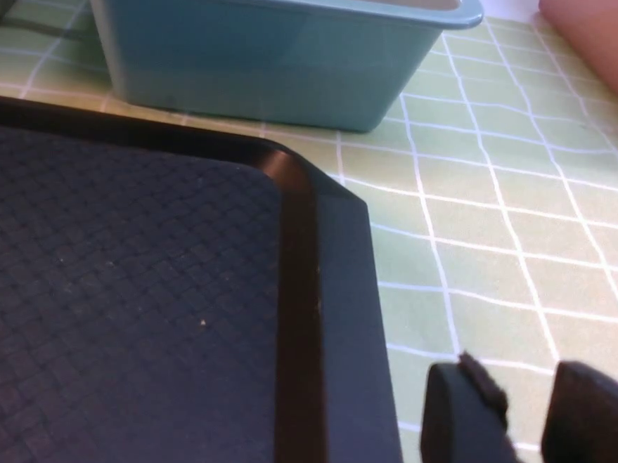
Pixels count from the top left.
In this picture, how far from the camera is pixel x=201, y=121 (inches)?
about 15.1in

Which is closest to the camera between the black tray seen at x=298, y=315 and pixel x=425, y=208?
the black tray seen at x=298, y=315

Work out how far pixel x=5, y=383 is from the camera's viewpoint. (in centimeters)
about 22.5cm

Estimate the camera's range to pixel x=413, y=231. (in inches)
about 13.4in

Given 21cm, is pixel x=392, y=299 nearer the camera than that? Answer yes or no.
no

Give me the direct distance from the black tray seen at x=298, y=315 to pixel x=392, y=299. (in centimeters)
about 5.1cm

